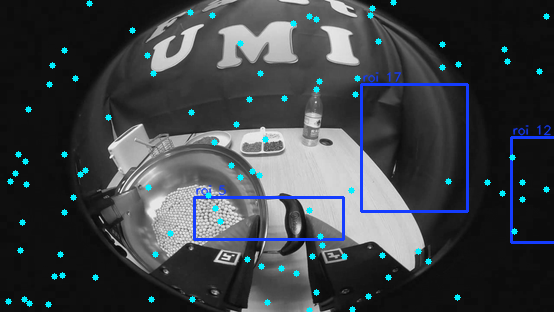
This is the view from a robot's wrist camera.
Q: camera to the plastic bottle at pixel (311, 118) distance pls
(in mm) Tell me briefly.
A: Maybe 429 millimeters.
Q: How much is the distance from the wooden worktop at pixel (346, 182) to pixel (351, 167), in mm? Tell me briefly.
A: approx 80 millimeters
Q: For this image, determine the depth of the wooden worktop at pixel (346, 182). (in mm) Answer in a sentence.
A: The wooden worktop at pixel (346, 182) sits about 338 millimeters away.
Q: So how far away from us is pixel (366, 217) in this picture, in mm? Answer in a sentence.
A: I'd say 238 millimeters.
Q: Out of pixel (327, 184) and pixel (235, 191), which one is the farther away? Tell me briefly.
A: Pixel (327, 184), I'd say.
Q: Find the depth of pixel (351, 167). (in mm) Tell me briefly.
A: Somewhere near 390 millimeters.
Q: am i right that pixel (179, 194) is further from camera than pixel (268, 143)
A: no
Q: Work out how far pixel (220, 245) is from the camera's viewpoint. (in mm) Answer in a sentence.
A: I'd say 73 millimeters.
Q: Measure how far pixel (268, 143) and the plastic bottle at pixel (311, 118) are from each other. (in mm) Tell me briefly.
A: About 180 millimeters.
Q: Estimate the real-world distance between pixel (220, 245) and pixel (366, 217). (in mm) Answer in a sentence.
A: The distance is about 301 millimeters.
